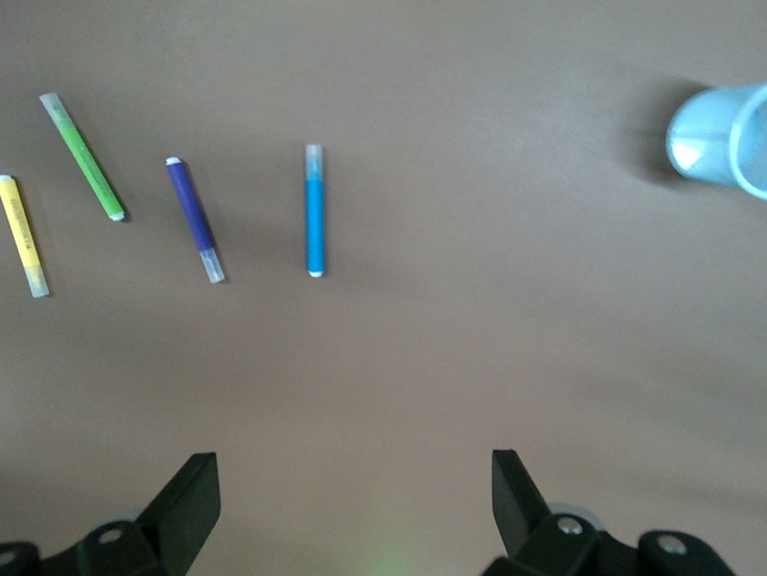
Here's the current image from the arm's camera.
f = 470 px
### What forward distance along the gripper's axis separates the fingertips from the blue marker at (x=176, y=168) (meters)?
Approx. 0.314 m.

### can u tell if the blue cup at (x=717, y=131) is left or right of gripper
Should be right.

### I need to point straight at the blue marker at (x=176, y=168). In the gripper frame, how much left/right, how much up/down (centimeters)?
To center the blue marker at (x=176, y=168) on the tool axis, the gripper moves 19.4 cm left and 14.5 cm up.

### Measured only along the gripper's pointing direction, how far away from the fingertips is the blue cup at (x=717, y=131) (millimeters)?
That'd be 209 mm.

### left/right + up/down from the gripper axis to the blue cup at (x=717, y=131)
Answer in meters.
The alignment correction needed for the blue cup at (x=717, y=131) in the gripper's frame is 0.269 m right and 0.159 m up.

